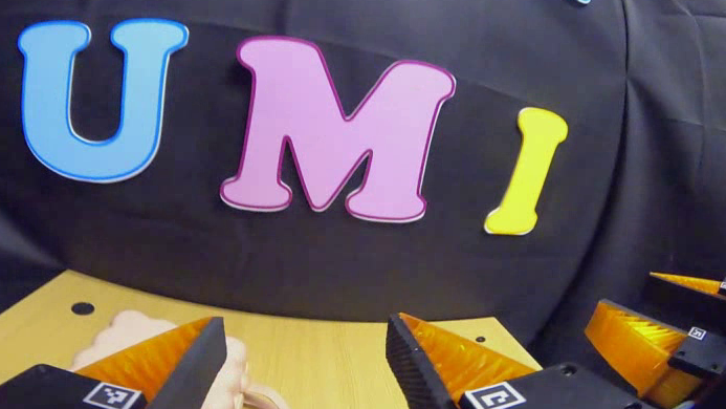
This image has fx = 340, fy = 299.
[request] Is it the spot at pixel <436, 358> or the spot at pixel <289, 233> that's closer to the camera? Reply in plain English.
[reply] The spot at pixel <436, 358>, I think.
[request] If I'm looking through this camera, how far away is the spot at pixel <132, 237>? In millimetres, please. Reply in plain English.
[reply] Its depth is about 538 mm.
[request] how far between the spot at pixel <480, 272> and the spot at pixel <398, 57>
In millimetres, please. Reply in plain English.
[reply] I'd say 569 mm.
